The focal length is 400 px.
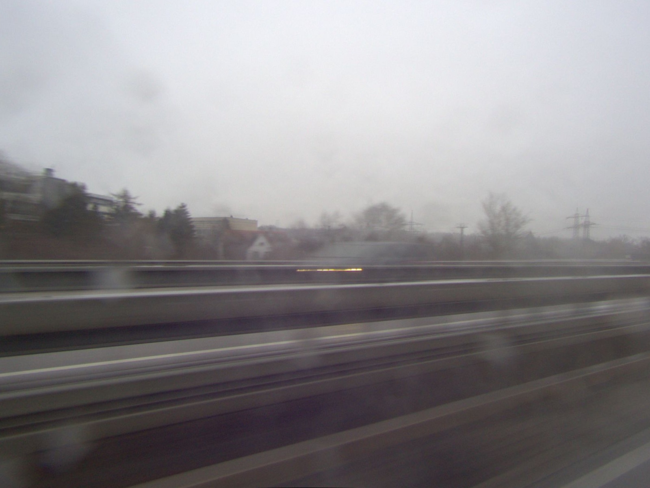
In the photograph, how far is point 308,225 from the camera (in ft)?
181

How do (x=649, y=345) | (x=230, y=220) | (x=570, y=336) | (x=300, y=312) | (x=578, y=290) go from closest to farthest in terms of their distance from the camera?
(x=300, y=312)
(x=570, y=336)
(x=578, y=290)
(x=649, y=345)
(x=230, y=220)

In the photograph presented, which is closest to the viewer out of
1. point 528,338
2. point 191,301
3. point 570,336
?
point 191,301

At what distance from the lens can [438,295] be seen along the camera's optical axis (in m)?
3.82

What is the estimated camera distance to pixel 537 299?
21.8 ft

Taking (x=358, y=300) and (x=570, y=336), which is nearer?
(x=358, y=300)

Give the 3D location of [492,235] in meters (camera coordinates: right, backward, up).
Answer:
(23.47, -57.25, 1.10)

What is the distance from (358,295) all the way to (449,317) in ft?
4.34

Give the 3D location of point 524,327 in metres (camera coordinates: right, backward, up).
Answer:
(2.07, -4.25, -0.84)

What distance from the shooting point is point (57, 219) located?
218 feet

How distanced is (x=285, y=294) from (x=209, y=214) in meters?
18.2

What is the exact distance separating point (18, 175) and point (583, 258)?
126ft

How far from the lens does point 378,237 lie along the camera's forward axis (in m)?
50.0

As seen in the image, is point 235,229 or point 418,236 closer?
point 235,229

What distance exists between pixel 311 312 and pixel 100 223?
38.9m

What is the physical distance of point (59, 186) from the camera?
66.6m

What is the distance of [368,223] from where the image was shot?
163ft

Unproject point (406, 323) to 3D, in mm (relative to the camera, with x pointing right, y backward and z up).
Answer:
(1419, -7085, -1351)

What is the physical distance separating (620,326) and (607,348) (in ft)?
1.91

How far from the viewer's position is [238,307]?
108 inches

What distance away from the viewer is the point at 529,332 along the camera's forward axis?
14.1 ft

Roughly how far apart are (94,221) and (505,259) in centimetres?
3748

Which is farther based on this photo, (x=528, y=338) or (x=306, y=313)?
(x=528, y=338)
